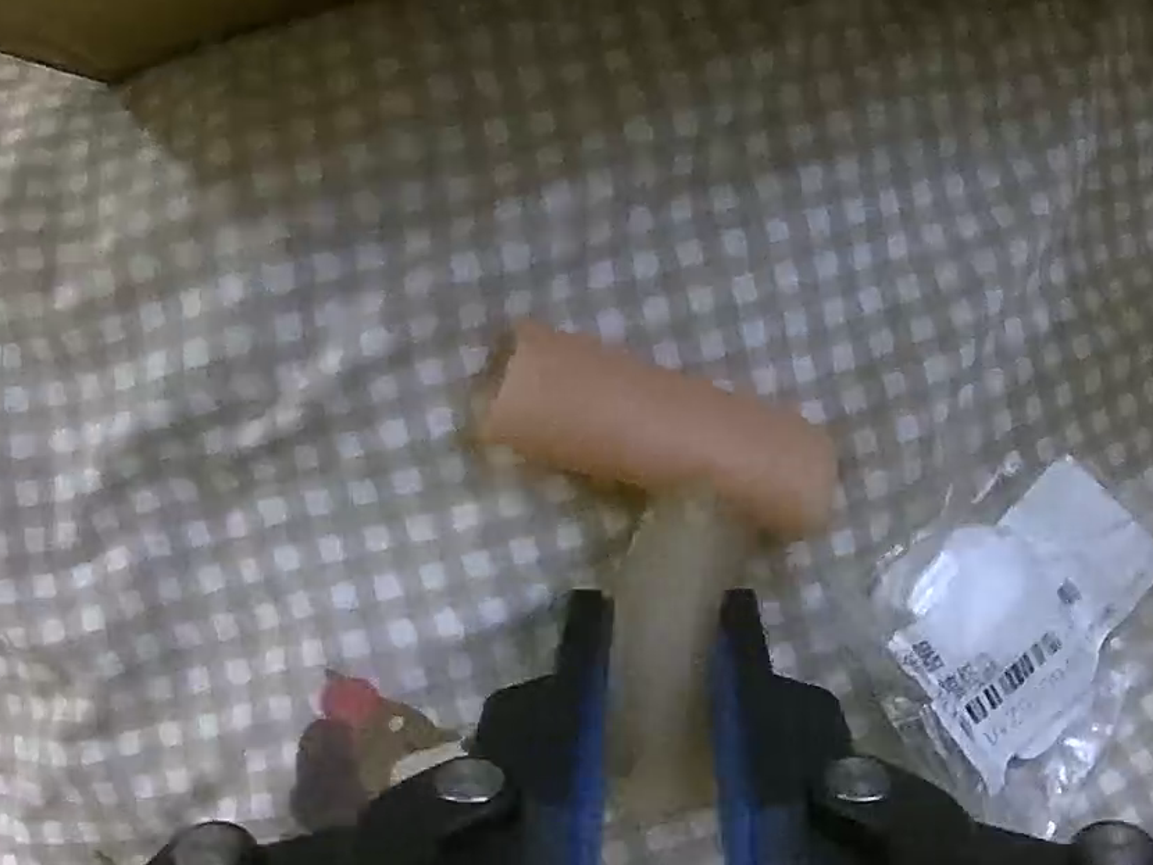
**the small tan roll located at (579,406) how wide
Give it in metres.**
around 0.017 m

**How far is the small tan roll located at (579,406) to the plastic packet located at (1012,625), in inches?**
around 2.9 in

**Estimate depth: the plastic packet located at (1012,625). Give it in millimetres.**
around 122 mm

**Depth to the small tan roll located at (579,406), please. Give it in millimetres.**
around 115 mm

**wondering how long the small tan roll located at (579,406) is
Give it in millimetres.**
around 51 mm

